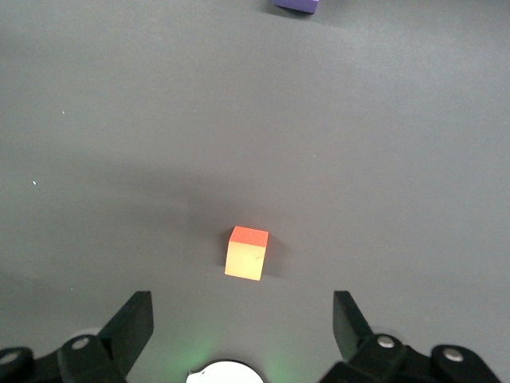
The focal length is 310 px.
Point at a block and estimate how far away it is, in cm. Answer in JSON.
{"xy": [249, 242], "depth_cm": 49.4}
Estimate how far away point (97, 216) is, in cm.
56.6
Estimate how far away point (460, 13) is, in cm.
42.3
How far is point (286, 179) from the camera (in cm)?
51.3
